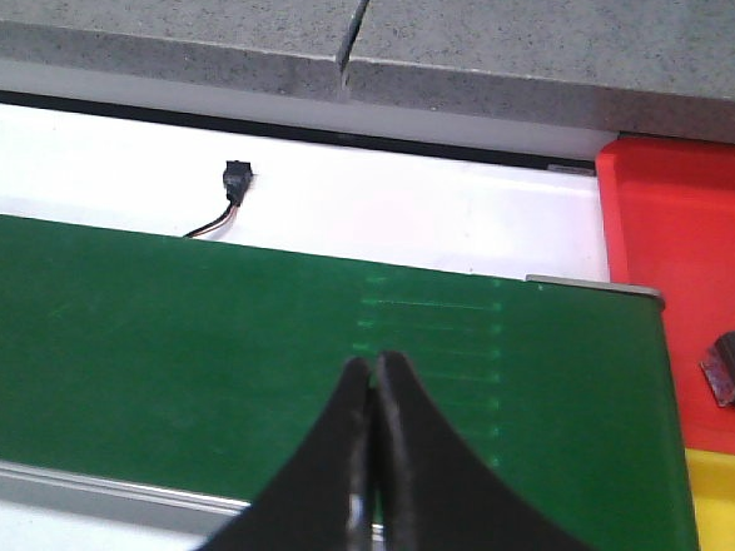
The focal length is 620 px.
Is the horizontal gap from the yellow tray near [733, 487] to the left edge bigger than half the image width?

yes

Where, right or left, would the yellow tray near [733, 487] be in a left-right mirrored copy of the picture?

left

